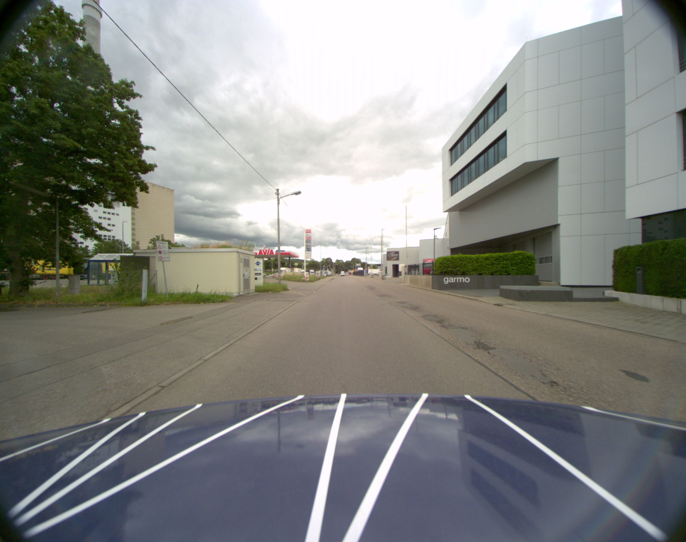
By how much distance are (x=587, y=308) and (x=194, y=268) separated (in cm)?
1888

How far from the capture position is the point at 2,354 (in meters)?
4.85

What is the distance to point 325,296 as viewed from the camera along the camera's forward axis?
16.8 metres

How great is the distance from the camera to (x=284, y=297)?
15.7 m

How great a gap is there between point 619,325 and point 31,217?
85.0ft

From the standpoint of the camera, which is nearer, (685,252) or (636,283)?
(685,252)

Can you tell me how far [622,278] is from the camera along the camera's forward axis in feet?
31.3

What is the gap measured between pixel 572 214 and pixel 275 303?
18822 mm

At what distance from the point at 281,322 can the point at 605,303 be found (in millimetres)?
12916

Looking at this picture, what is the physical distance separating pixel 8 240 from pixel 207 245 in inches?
317

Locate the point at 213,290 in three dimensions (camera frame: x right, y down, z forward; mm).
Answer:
(-8223, 1080, 15161)

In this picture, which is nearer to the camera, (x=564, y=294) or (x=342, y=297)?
(x=564, y=294)

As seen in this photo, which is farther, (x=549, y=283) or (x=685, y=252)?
(x=549, y=283)

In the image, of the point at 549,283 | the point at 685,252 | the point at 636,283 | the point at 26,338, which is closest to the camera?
the point at 26,338

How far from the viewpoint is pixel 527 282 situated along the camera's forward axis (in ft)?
52.2

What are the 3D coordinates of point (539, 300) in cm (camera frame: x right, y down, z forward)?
(860, 119, 1061)

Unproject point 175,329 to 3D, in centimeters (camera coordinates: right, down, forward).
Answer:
(-507, 166, 722)

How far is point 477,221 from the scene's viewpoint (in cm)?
2489

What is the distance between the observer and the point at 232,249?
15390 mm

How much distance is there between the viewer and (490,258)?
55.1 feet

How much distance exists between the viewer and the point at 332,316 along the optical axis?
910cm

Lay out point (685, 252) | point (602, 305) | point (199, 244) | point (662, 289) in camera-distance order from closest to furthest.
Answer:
point (685, 252) < point (662, 289) < point (602, 305) < point (199, 244)

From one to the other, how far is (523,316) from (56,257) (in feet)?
71.3
